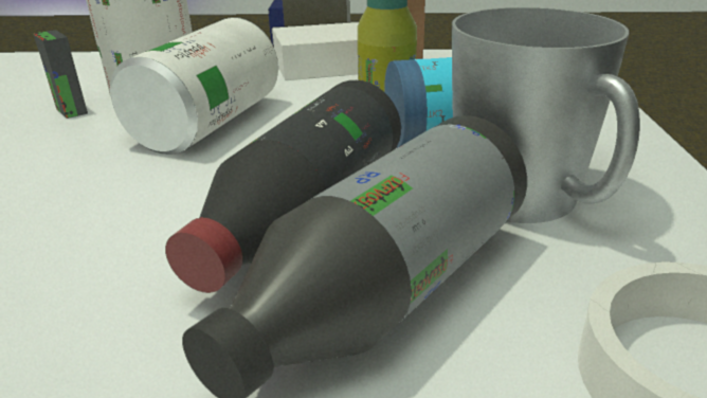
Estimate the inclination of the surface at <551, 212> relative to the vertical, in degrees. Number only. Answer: 7
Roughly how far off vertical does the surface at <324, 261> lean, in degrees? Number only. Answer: 51
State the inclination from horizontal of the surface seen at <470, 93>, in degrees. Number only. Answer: 86
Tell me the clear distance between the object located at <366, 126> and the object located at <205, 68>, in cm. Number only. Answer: 7.1
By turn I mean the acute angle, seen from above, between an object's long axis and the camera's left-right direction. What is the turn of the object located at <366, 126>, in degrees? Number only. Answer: 65
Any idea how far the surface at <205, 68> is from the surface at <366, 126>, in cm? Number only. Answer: 13.5
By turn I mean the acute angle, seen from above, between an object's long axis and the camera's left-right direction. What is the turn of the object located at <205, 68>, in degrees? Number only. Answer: 69
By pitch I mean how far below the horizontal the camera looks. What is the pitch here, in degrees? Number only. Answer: 29
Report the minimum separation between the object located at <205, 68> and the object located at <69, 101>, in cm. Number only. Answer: 6.9
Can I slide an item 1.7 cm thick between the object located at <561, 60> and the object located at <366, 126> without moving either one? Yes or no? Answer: yes
